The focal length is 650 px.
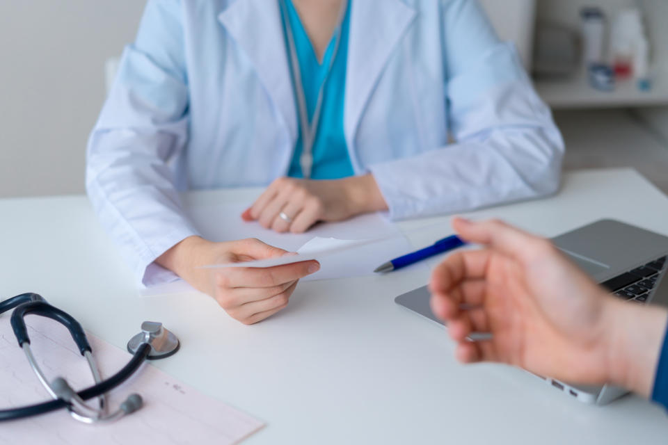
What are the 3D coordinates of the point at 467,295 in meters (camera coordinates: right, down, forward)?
(0.11, 0.06, 0.52)

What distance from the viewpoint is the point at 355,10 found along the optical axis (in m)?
1.14

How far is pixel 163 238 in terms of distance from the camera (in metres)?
0.80

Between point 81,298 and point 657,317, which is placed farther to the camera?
point 81,298

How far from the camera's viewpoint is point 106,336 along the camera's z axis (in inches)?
25.6

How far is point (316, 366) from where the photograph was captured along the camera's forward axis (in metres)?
0.60

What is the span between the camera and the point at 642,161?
6.56 feet

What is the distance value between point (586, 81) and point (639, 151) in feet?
1.01

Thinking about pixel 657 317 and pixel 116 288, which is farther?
pixel 116 288

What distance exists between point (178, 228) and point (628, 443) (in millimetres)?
548

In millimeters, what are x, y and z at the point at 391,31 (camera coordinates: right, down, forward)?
(101, -336, 1148)

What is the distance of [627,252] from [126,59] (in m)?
0.79

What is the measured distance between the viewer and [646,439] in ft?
1.65

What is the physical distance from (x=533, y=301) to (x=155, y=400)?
32 cm

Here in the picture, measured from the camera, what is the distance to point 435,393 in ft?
1.84

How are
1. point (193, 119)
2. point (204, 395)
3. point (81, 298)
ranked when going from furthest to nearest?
1. point (193, 119)
2. point (81, 298)
3. point (204, 395)

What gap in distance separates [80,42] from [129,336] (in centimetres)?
144

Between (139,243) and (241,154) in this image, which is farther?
(241,154)

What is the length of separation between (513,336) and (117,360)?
0.36 meters

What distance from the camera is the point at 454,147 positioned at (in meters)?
1.02

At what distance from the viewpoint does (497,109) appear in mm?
1073

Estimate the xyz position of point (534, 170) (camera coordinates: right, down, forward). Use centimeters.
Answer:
(30, -8, 98)

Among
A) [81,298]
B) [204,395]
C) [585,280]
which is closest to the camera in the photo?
[585,280]
